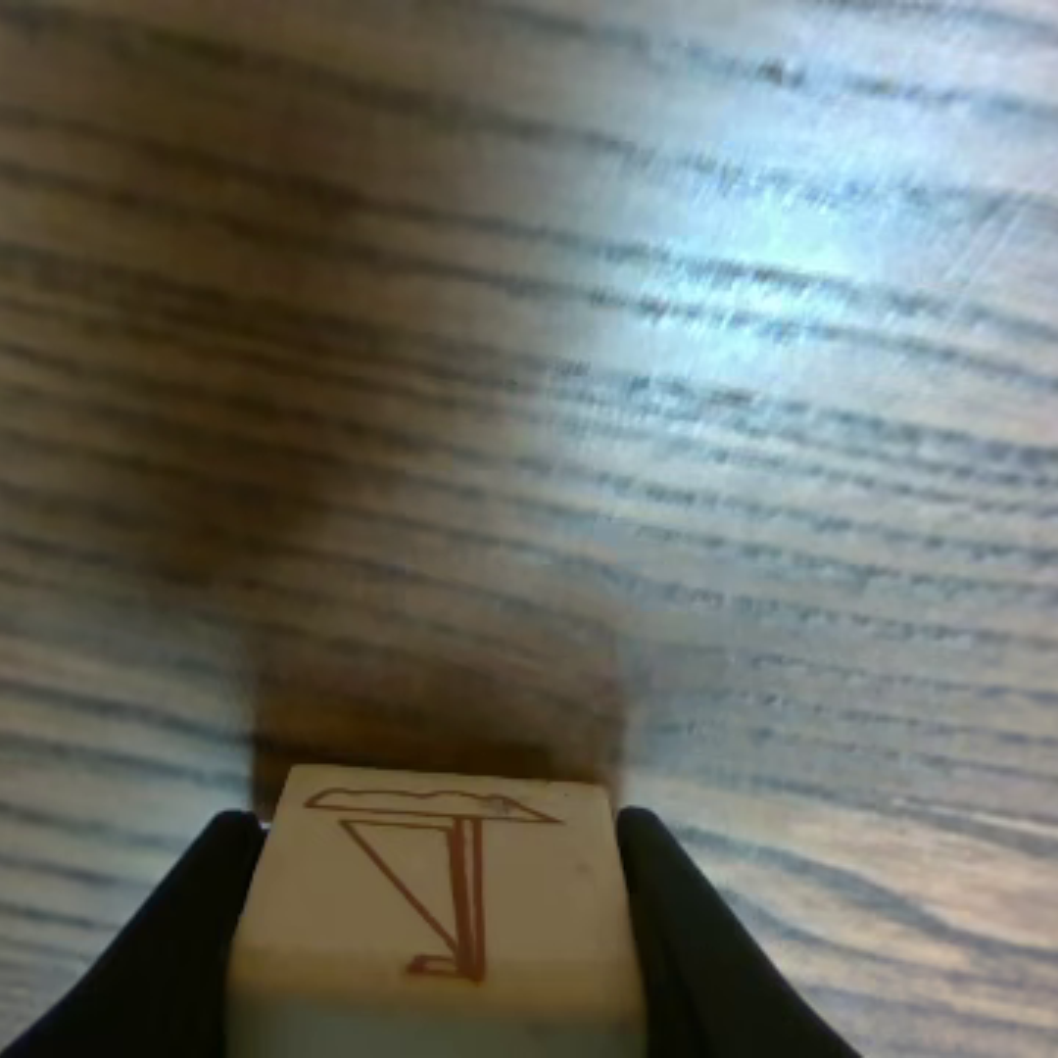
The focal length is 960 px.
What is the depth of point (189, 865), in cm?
7.9
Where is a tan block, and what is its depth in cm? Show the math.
Location: (436, 941)
Opposite edges: (245, 912), (627, 912)
Span in pixels = 627 - 245 = 382 px
Physical span ≈ 3.0 cm
Depth = focal length * physical span / span in pixels = 960 * 3.0 / 382 = 7.5 cm
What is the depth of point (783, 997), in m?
0.061
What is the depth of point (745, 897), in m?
0.105
